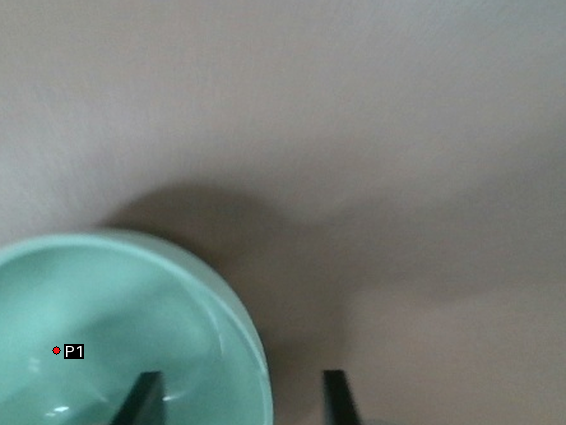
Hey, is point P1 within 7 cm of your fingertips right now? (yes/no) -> No.
